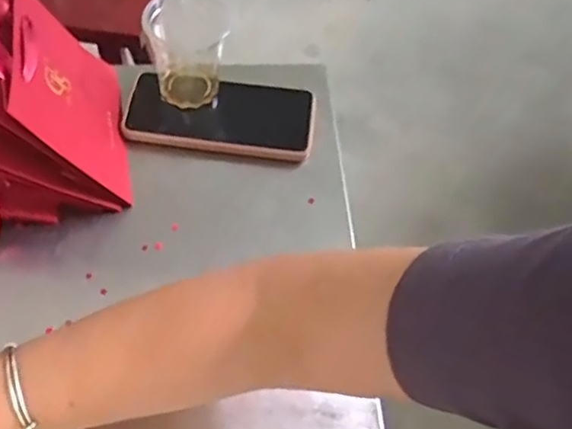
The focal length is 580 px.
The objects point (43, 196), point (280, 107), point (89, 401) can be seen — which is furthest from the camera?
point (280, 107)

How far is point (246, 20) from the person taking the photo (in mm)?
1791

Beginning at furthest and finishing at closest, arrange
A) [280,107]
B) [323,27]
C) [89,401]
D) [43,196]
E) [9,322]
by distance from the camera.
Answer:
[323,27]
[280,107]
[43,196]
[9,322]
[89,401]

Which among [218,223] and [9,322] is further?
[218,223]

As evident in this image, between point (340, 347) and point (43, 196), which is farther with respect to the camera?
point (43, 196)

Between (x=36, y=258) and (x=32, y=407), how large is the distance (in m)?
0.169

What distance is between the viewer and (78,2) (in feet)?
3.855

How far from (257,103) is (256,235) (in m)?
0.143

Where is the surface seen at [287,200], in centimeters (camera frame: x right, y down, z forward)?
(-0.1, -1.1, 48.5)

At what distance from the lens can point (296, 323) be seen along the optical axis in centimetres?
29.2

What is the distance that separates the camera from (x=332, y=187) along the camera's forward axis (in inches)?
20.16

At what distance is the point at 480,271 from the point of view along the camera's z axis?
24.4 centimetres

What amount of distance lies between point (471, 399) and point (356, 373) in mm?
65

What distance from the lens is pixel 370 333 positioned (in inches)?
11.37

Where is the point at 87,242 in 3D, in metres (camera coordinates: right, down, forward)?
(-0.159, 0.022, 0.447)

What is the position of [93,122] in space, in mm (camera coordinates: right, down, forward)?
(-156, -75, 455)

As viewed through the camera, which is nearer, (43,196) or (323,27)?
(43,196)

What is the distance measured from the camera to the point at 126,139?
19.53 inches

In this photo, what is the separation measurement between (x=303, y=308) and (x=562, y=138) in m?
1.566

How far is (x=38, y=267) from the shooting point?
42.7cm

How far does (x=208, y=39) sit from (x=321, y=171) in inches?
57.51

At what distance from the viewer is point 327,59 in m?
1.803

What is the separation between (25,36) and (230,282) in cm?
24.7
